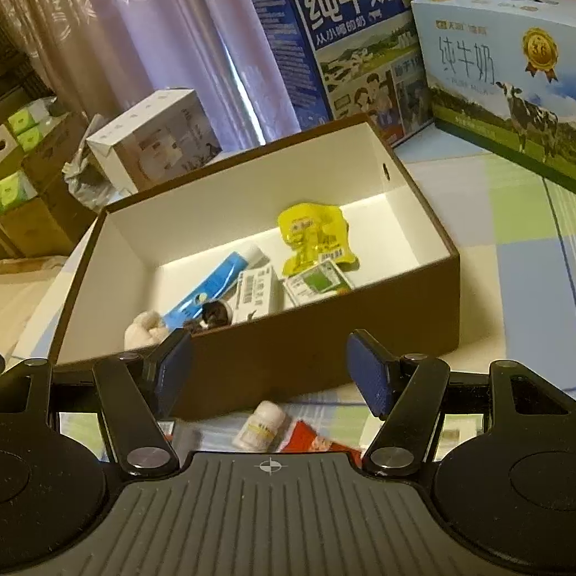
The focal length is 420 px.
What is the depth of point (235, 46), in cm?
139.6
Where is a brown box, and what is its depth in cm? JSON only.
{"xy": [49, 223], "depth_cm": 118.7}
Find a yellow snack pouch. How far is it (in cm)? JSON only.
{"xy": [315, 231], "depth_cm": 46.6}
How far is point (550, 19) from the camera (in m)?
0.296
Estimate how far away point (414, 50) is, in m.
0.513
